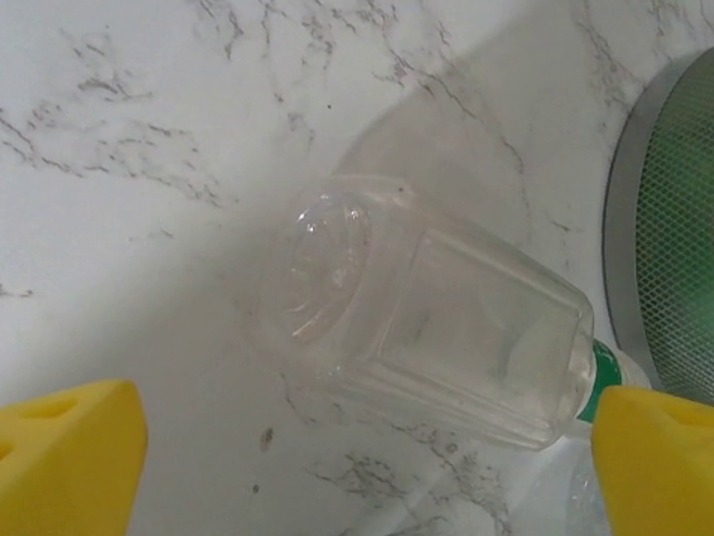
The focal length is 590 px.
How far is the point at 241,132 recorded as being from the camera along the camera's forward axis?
0.19m

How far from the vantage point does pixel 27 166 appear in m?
0.16

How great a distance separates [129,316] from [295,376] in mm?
58

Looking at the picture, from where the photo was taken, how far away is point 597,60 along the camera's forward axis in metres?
0.27

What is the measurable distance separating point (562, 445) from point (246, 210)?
17.8 cm

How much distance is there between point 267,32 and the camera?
0.19 metres

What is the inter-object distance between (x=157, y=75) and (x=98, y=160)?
0.03 metres

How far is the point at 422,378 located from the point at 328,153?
0.08 metres

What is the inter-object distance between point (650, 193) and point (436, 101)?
108 mm

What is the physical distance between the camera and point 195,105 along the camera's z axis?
0.18 metres

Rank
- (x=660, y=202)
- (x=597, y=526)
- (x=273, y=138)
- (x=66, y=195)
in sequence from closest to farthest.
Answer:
(x=66, y=195) → (x=273, y=138) → (x=660, y=202) → (x=597, y=526)

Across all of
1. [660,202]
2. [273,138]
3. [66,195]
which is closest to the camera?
[66,195]

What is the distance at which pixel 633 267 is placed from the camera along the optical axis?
26.0 cm

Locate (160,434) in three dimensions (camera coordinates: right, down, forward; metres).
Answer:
(-0.058, 0.050, 0.178)

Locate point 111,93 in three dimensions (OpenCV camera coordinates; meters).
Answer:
(-0.071, -0.050, 0.166)

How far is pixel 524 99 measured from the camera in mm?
246

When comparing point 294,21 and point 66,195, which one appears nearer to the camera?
point 66,195

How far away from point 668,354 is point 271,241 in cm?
18.4

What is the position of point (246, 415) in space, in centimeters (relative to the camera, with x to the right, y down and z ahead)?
(-3.5, 4.7, 19.1)

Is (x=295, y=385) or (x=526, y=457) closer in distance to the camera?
(x=295, y=385)

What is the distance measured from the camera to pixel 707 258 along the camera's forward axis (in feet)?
0.75

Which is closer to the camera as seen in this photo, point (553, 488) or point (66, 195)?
point (66, 195)

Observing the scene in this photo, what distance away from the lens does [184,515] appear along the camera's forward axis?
18.3cm
